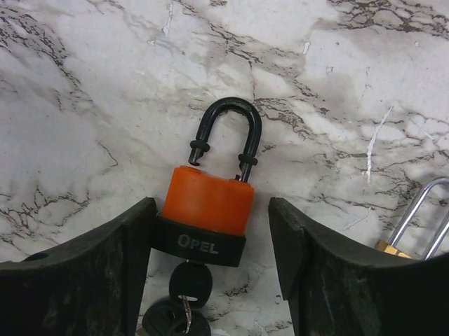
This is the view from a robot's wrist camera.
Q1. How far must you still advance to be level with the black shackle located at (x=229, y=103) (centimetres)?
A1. About 3.8 centimetres, forward only.

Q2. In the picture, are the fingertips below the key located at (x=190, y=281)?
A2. No.

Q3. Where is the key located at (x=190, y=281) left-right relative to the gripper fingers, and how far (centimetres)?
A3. Best guess: 1.2 centimetres to the left.

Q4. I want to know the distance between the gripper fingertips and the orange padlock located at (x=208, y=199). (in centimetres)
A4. The fingertips are 1.8 centimetres from the orange padlock located at (x=208, y=199).

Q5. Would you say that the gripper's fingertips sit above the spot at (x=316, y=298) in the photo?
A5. Yes.

